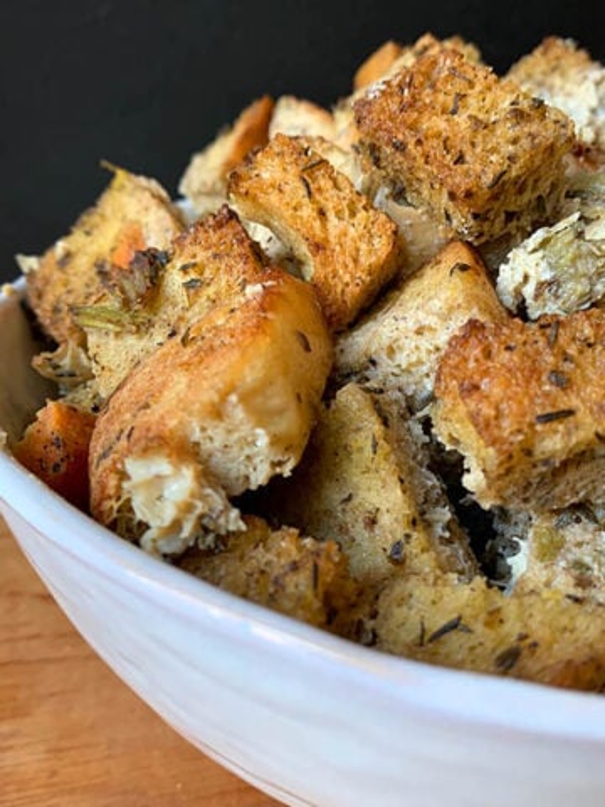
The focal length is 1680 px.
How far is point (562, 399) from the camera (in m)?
0.240
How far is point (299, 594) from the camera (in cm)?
23.2
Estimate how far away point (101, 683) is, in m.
0.323
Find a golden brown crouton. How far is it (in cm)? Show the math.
Pixel: (212, 397)
Edges: (142, 542), (273, 269)
Apparent span = √((273 - 142)² + (542 - 269)²) = 303 px
Actual span ≈ 4.4 cm
Distance from the camera = focal length · actual span / apparent span = 1680 · 4.4 / 303 = 24.4 cm
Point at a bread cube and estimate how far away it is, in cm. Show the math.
Pixel: (466, 145)
Edges: (370, 88), (558, 199)
Apparent span = √((558 - 370)² + (199 - 88)²) = 218 px
Actual span ≈ 3.6 cm
Distance from the camera = focal length · actual span / apparent span = 1680 · 3.6 / 218 = 27.7 cm
